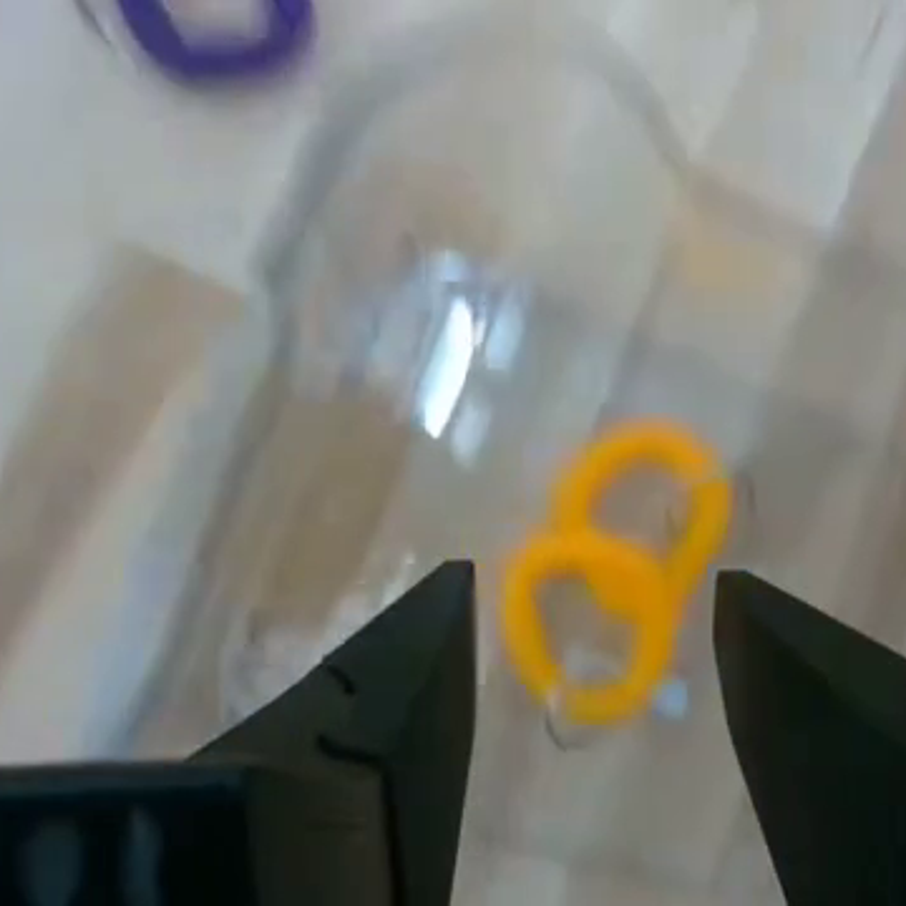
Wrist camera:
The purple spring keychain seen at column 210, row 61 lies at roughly 8.0 in from the camera.
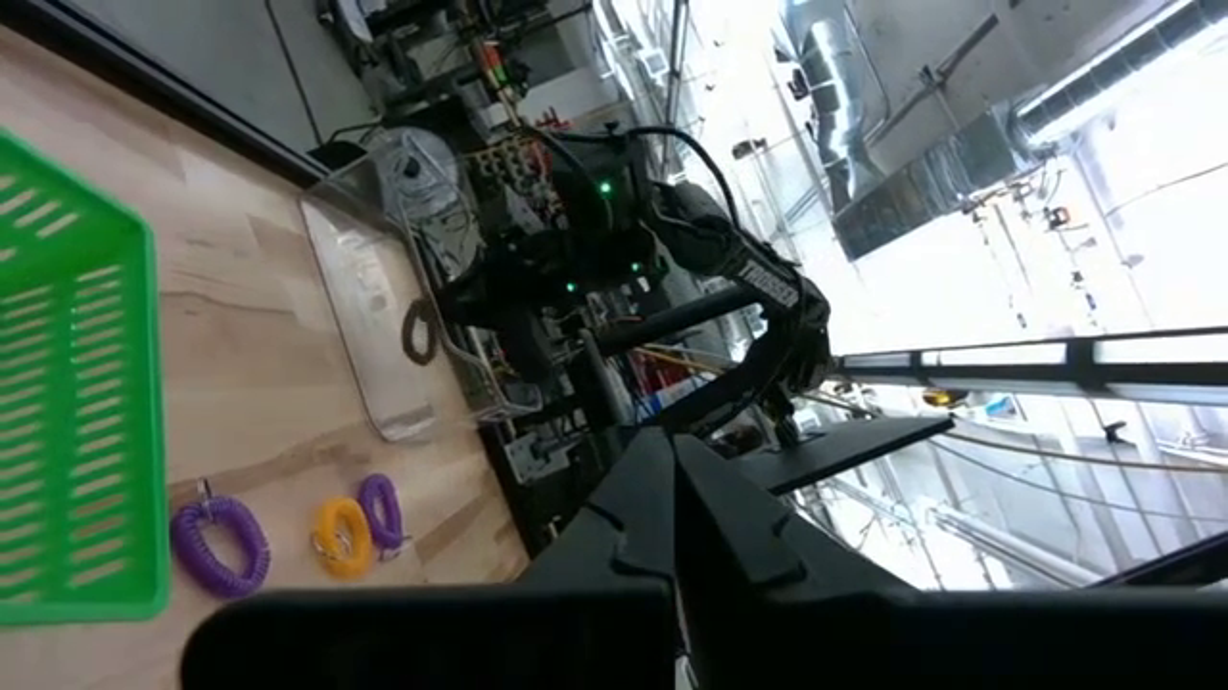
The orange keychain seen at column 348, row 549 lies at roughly 17.2 in from the camera.
